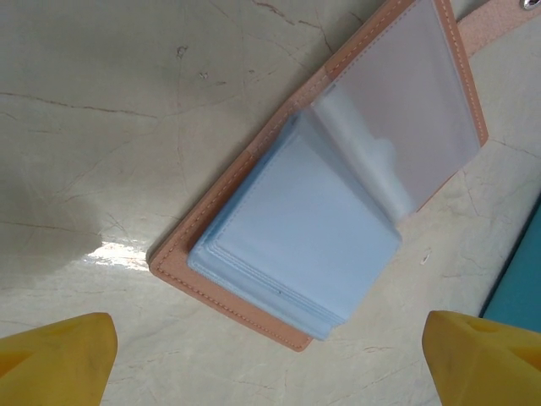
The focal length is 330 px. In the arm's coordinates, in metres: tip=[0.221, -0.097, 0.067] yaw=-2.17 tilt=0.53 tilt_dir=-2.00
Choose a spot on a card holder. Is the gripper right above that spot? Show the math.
Card holder: at (167, 261)
Where the gripper would land: (215, 266)
Error right in the image ≈ -0.014 m
Error up in the image ≈ 0.000 m
Image right, in the arm's axes = (cos(yaw), sin(yaw)) = (cos(-2.17), sin(-2.17)) = (-0.564, -0.826)
Image up, in the arm's axes = (-sin(yaw), cos(yaw)) = (0.826, -0.564)
Move = error right × image right + error up × image up = -0.014 × (-0.564, -0.826) + 0.000 × (0.826, -0.564) = (0.008, 0.012) m
New position = tip + move = (0.221, -0.097) + (0.008, 0.012) = (0.229, -0.085) m
Distance to move = √(0.008² + 0.012²) = 0.014 m
Lined up (within 0.02 m)? 0.014 < 0.02, so yes
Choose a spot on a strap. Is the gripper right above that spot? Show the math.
Strap: at (496, 17)
Where the gripper would land: (215, 266)
Error right in the image ≈ 0.158 m
Error up in the image ≈ 0.093 m
Image right, in the arm's axes = (cos(yaw), sin(yaw)) = (cos(-2.17), sin(-2.17)) = (-0.564, -0.826)
Image up, in the arm's axes = (-sin(yaw), cos(yaw)) = (0.826, -0.564)
Move = error right × image right + error up × image up = 0.158 × (-0.564, -0.826) + 0.093 × (0.826, -0.564) = (-0.012, -0.183) m
New position = tip + move = (0.221, -0.097) + (-0.012, -0.183) = (0.209, -0.280) m
Distance to move = √((-0.012)² + (-0.183)²) = 0.183 m
Lined up (within 0.02 m)? 0.183 ≥ 0.02, so no
